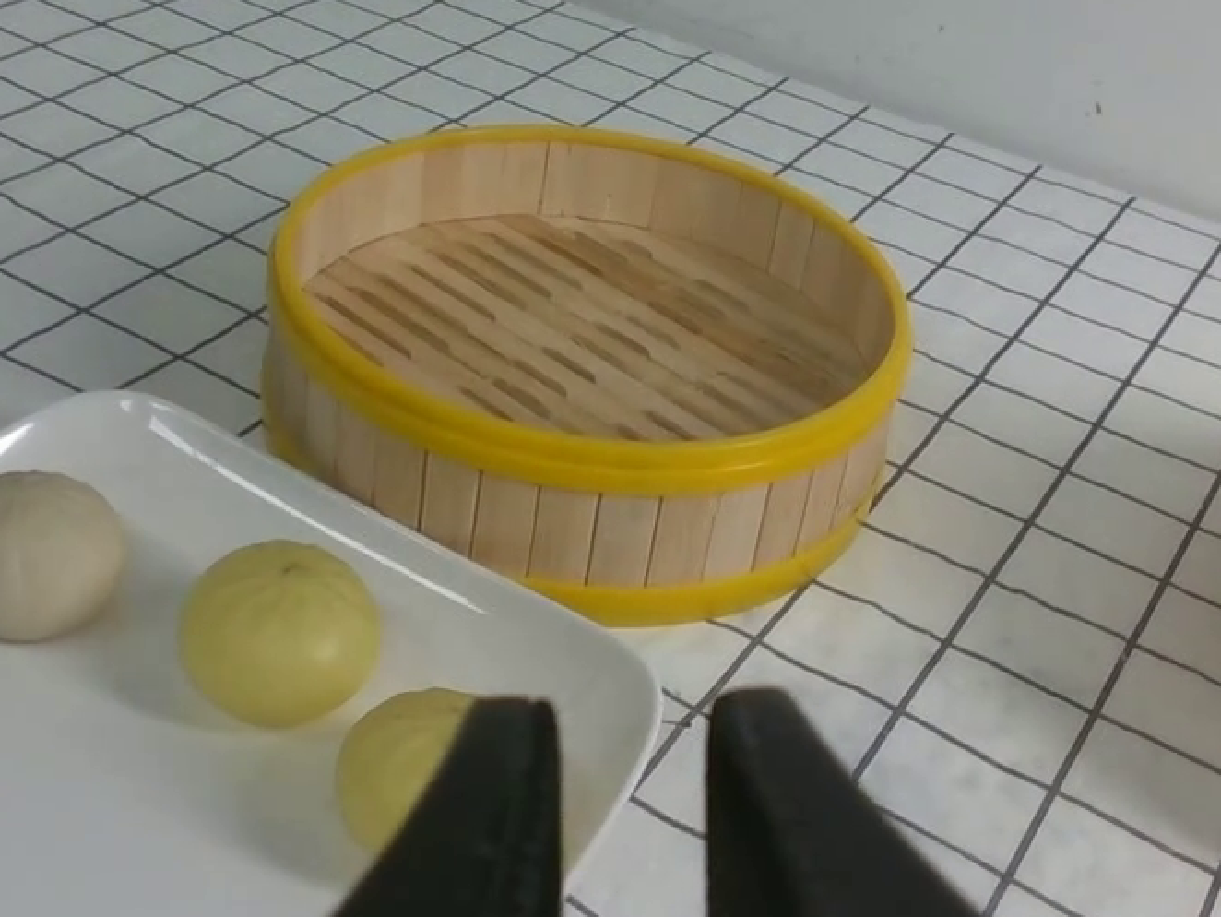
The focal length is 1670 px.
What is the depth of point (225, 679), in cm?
45.0
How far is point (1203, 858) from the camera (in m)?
0.466
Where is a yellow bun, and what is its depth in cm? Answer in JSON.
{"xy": [401, 738], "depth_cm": 41.4}
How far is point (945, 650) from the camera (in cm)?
53.0
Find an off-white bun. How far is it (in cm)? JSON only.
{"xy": [32, 535], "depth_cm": 47.1}
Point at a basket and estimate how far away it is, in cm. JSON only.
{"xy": [589, 351], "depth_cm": 59.2}
